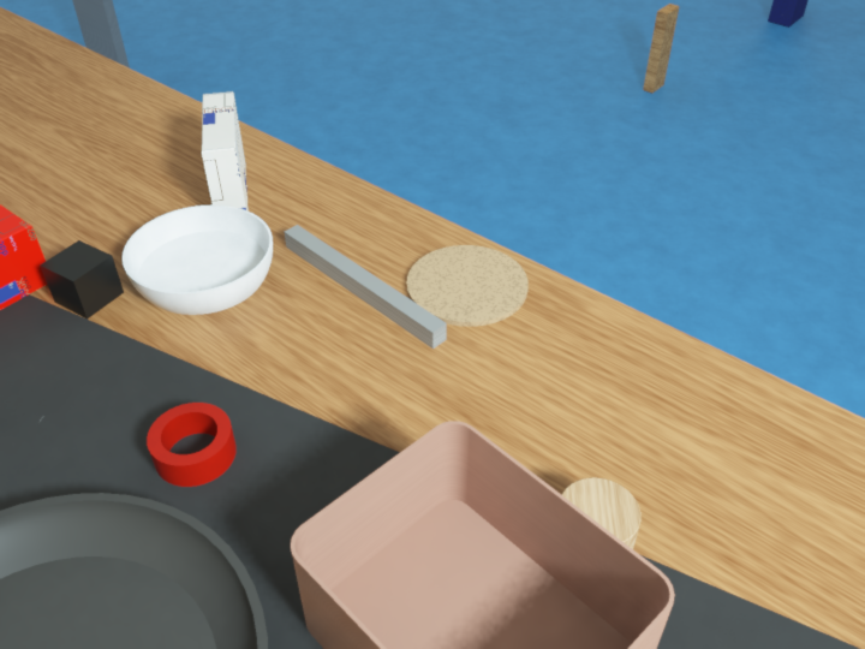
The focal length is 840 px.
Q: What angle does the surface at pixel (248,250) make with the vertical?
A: 90°
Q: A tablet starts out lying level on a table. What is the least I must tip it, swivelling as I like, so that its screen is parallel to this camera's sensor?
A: 48°
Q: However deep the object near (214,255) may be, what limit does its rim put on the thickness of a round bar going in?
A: 10.2 centimetres
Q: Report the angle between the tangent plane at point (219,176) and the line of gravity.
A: 0°
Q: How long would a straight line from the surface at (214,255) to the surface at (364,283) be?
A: 12.4 centimetres
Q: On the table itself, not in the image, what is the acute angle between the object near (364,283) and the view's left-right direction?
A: 45°
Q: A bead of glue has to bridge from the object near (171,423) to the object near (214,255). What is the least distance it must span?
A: 9.8 centimetres
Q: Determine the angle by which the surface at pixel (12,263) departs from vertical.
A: 0°
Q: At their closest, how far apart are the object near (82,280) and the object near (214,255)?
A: 0.5 centimetres
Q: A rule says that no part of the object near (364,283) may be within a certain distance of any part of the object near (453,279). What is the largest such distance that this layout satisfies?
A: 0.8 centimetres
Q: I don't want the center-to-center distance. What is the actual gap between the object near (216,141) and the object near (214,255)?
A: 0.8 centimetres
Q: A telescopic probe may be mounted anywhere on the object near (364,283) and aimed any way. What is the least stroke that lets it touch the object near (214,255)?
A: 1.4 centimetres
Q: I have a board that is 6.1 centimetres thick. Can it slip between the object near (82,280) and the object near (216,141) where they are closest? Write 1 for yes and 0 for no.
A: 1
